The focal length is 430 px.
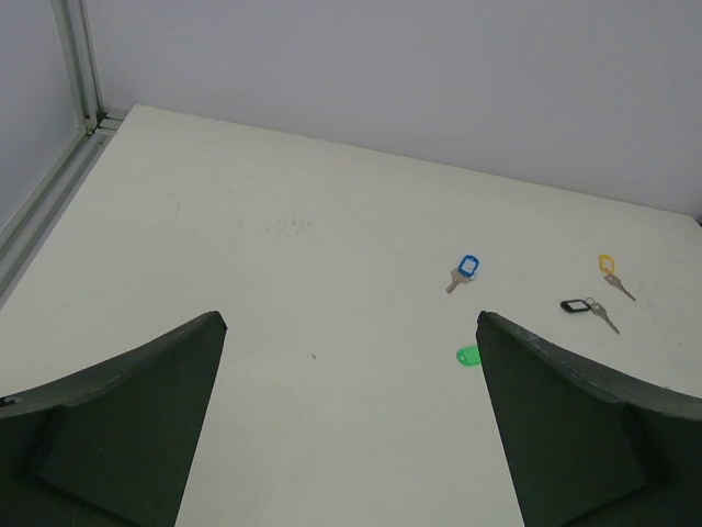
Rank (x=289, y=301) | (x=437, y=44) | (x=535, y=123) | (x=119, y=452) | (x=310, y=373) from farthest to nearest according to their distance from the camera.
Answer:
(x=535, y=123), (x=437, y=44), (x=289, y=301), (x=310, y=373), (x=119, y=452)

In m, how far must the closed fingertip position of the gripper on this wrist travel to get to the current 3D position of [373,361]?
0.313

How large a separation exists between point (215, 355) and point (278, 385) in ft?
0.921

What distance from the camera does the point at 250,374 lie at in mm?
409

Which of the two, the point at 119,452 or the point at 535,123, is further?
the point at 535,123

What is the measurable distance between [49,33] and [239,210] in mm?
329

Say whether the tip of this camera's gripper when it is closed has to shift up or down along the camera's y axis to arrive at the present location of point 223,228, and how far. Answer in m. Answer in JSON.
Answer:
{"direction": "up", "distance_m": 0.068}

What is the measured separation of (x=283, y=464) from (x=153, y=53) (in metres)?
0.585

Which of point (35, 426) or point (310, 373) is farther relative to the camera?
point (310, 373)

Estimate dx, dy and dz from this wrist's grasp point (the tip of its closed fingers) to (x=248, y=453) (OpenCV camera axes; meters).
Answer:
(-0.086, 0.137, 0.210)

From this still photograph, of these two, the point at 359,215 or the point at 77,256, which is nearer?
the point at 77,256

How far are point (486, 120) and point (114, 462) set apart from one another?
29.14 inches

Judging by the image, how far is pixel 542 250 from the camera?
665mm

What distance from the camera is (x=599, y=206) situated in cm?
81.1

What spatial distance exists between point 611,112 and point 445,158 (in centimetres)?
27.9

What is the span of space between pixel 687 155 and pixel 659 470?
3.109 feet

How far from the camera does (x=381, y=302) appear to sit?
1.678ft

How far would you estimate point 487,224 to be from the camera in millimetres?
678

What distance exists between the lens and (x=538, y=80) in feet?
2.182

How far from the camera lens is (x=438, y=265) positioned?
0.582 meters

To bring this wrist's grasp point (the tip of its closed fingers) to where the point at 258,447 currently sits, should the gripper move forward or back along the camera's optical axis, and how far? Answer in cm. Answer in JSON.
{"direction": "forward", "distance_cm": 21.6}

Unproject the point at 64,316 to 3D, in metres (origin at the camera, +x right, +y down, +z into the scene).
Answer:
(-0.272, 0.043, 0.402)

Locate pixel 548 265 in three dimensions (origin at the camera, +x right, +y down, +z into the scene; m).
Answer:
(0.294, -0.008, 0.645)

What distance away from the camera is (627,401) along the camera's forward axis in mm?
73

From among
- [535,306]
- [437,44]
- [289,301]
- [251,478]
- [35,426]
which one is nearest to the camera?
[35,426]

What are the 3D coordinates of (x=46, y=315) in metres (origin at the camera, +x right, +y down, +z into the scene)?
(-0.287, 0.042, 0.398)

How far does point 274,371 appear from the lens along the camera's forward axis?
417 millimetres
